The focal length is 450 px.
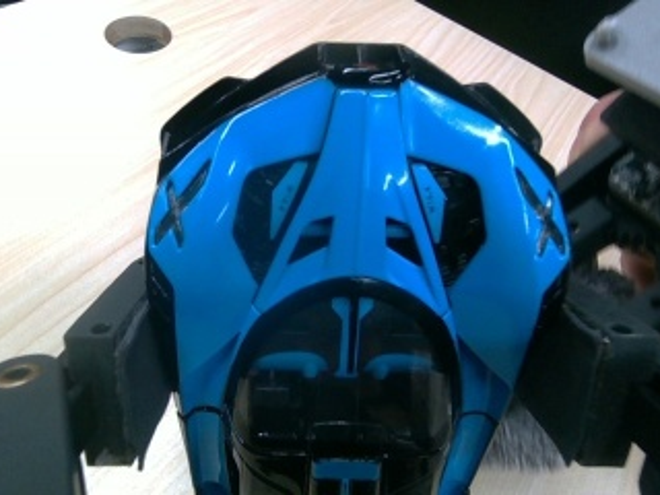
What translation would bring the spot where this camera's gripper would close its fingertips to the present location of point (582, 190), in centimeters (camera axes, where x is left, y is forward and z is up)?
(-8.3, 4.1, 2.6)

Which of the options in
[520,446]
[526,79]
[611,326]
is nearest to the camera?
[611,326]

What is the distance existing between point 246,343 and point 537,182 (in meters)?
0.05

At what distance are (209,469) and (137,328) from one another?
0.03 meters

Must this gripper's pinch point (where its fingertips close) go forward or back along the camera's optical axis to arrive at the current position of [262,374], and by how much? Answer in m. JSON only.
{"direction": "back", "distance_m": 0.042}

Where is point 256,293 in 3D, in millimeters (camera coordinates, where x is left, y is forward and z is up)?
(11, 69, -7)

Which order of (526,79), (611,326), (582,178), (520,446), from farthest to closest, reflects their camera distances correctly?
(526,79), (520,446), (582,178), (611,326)

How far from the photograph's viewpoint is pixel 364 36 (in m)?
0.40

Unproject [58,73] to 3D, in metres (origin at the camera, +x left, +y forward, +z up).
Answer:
(0.185, 0.288, 0.119)

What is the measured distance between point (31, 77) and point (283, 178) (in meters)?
0.31

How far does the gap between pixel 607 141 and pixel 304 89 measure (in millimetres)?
128

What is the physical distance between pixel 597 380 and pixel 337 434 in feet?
0.12

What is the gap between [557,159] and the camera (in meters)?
0.36

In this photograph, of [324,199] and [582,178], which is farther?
[582,178]

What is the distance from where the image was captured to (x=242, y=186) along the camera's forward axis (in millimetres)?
65

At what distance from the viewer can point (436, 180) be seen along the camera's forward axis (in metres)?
0.07

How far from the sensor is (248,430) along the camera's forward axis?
74 millimetres

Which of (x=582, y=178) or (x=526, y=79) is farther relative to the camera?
(x=526, y=79)

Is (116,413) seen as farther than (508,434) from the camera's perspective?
No

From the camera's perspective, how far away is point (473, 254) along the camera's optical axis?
6.7 centimetres

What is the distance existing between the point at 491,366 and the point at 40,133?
0.29 metres

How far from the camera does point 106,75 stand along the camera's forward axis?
0.30 metres

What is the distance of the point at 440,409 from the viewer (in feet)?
0.23

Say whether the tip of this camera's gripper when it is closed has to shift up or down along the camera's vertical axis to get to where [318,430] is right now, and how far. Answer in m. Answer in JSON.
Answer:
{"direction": "down", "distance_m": 0.022}

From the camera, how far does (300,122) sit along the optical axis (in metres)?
0.06

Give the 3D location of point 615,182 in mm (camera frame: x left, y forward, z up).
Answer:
(-87, 145, 20)

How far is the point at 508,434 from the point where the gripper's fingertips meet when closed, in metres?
0.16
